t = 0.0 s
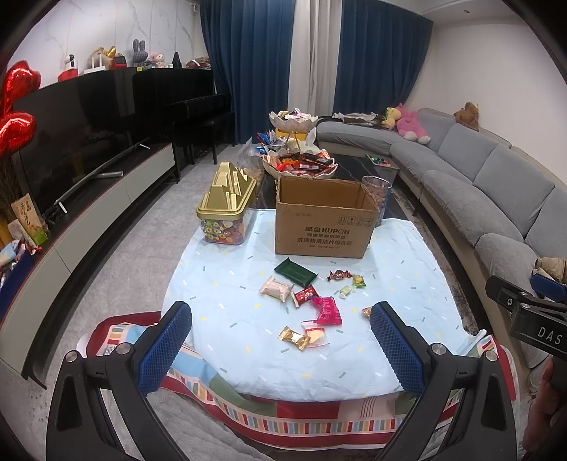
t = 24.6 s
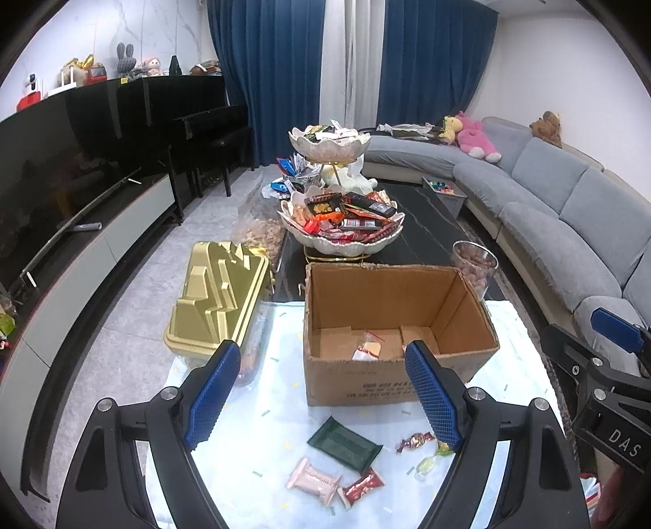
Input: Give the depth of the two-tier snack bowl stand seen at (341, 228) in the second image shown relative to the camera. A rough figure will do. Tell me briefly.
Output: Somewhere near 50 centimetres.
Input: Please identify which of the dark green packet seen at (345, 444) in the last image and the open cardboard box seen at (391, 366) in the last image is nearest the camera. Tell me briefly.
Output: The nearer one is the open cardboard box.
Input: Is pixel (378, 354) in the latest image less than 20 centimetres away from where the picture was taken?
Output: no
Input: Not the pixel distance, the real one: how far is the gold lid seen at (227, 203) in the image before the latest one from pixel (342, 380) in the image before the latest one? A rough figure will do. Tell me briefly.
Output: It comes to 46 centimetres.
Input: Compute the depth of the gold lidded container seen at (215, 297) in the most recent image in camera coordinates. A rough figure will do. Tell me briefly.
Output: Close to 31 centimetres.
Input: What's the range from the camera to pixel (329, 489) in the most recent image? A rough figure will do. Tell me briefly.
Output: 22 centimetres or so.
